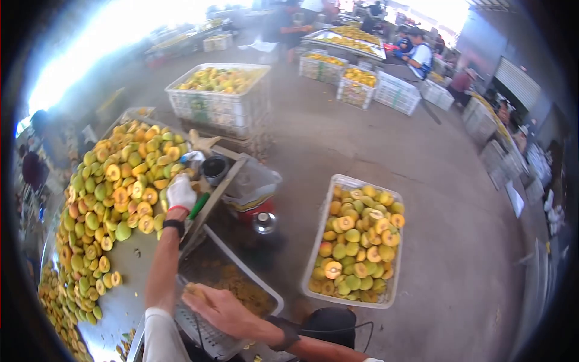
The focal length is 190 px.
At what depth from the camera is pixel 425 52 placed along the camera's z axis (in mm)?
1800

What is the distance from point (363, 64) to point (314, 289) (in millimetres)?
2812

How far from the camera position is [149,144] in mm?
579

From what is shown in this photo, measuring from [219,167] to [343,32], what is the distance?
174.50 inches

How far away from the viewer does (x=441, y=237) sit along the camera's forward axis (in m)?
1.280

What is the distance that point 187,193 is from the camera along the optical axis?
0.459 metres

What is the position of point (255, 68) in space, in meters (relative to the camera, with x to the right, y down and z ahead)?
(-0.224, -0.642, 0.887)

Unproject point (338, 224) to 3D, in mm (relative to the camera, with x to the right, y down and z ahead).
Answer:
(169, 162, 686)

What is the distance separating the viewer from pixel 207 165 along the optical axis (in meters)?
0.576

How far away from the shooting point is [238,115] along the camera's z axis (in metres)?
0.798

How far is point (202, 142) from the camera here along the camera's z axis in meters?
0.650

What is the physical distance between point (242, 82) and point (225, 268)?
0.936 m

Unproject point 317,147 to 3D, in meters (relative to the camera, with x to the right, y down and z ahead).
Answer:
(0.181, -0.278, 1.455)

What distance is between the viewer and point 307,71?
188.0cm

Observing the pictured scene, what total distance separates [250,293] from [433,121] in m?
2.355

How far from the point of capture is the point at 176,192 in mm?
441
